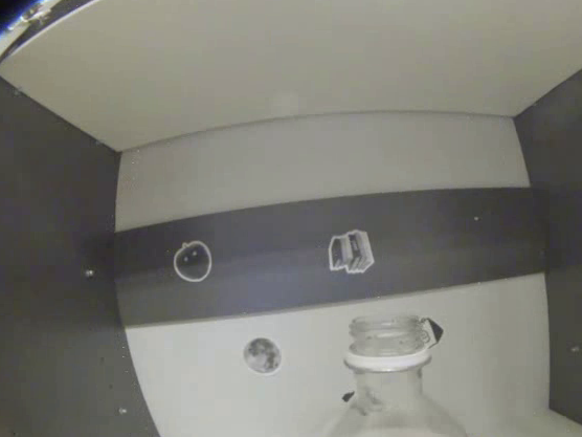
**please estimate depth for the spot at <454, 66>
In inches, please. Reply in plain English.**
The distance between the lens and the spot at <454, 66> is 10.4 in.

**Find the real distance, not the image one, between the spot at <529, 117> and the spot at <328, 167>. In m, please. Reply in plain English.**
From the spot at <529, 117> to the spot at <328, 167> it is 0.256 m.

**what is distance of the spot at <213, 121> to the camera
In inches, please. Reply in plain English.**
The spot at <213, 121> is at a depth of 14.3 in.

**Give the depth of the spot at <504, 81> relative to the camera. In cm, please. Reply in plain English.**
The distance from the camera to the spot at <504, 81> is 27.5 cm.

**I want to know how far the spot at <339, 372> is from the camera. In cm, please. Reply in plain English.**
The distance from the camera to the spot at <339, 372> is 29.5 cm.

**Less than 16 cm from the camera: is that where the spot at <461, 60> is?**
no

